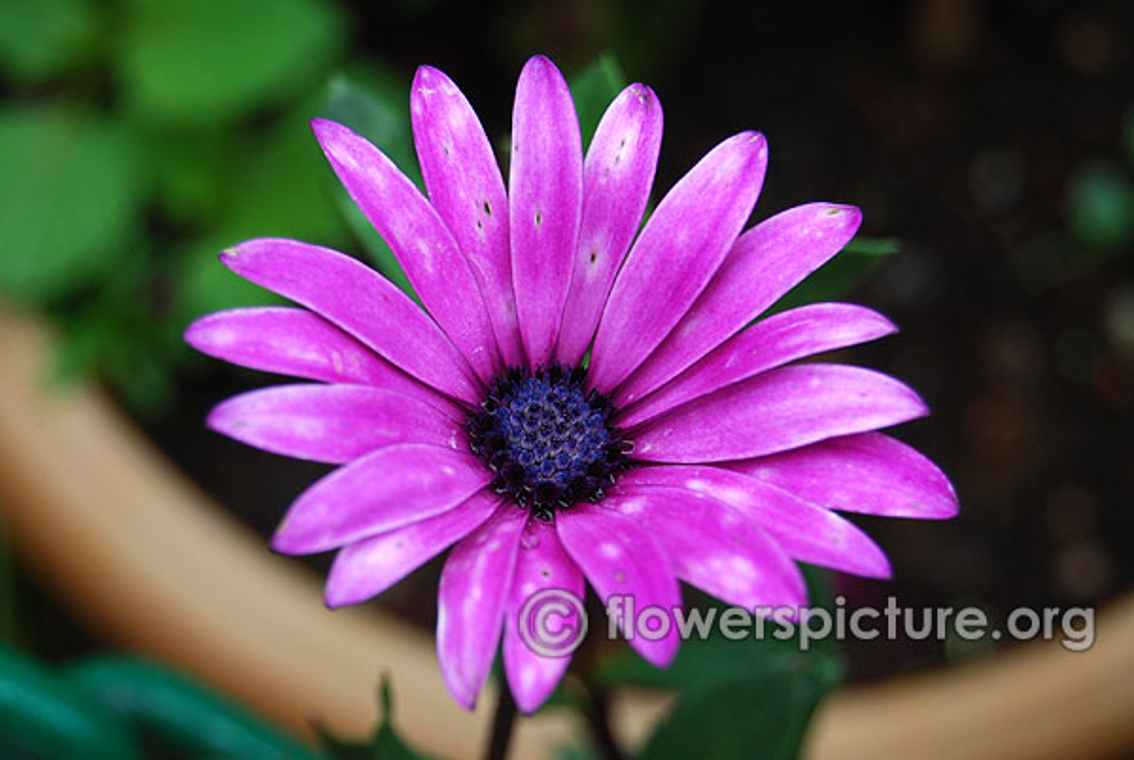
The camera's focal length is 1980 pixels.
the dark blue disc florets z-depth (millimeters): 174
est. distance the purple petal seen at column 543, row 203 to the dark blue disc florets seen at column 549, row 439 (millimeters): 28
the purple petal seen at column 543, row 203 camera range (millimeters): 155
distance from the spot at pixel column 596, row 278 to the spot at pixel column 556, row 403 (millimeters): 19
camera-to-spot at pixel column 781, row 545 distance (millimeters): 141
